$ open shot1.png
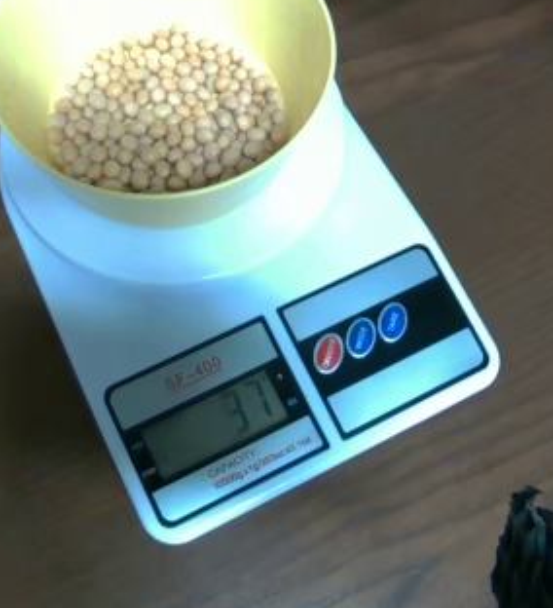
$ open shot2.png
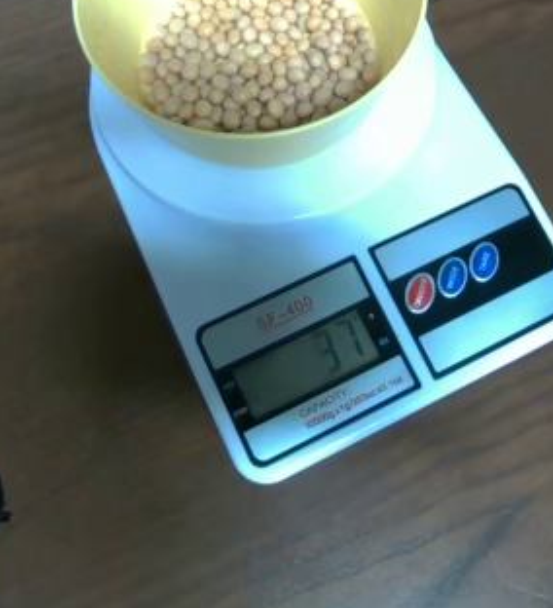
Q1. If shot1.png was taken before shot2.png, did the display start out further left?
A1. yes

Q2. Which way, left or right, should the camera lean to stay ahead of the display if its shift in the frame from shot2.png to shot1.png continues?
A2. left

